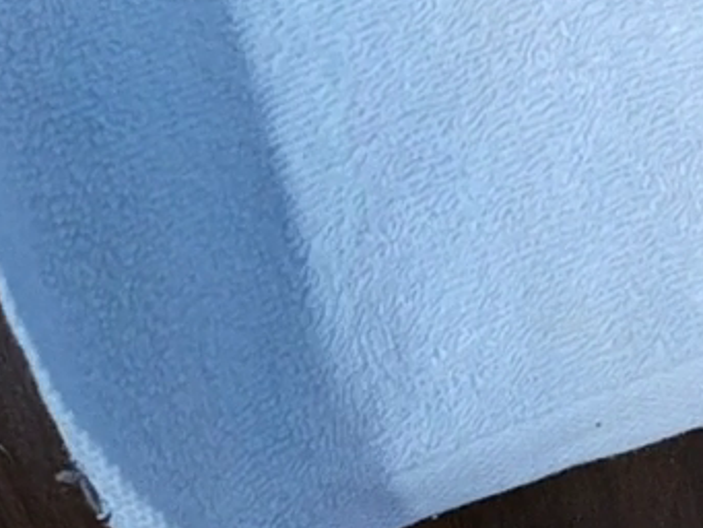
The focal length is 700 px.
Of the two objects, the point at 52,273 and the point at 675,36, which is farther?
the point at 52,273

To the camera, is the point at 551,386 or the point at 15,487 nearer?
the point at 551,386

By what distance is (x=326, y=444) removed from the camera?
0.424ft

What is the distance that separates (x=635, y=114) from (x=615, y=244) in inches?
0.88

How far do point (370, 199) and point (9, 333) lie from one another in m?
0.085

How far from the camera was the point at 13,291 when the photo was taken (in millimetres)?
134

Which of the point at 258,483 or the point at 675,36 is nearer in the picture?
the point at 675,36

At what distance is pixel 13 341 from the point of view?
0.141 m

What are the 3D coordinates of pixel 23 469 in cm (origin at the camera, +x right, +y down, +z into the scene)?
(-7.7, 5.0, 14.9)

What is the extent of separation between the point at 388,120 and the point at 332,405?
2.06 inches

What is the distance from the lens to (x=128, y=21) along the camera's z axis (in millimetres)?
116

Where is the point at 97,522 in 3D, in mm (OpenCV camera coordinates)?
(-58, 62, 150)

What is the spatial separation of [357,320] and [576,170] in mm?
46

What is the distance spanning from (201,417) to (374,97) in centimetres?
6.8

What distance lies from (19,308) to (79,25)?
0.197 feet

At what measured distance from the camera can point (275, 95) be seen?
11.7cm

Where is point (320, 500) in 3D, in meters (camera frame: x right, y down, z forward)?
(-0.005, 0.046, 0.131)

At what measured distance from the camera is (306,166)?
0.391 feet

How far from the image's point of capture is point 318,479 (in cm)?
13.0

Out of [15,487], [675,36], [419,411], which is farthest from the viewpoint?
[15,487]

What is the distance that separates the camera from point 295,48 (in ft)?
0.376

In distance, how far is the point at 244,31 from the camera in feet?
0.376

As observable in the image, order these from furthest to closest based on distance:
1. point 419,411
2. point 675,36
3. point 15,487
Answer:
point 15,487, point 419,411, point 675,36
